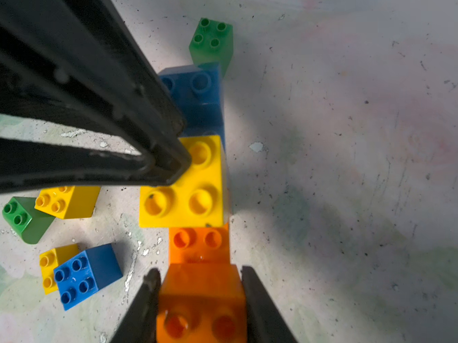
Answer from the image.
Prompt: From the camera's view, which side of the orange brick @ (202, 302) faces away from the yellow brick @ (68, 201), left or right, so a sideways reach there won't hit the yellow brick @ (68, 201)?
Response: right

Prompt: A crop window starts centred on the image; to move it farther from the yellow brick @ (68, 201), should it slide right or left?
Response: right

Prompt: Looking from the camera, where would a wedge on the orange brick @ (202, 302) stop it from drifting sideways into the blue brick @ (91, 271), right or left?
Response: left

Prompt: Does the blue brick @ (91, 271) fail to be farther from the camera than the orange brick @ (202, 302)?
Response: no

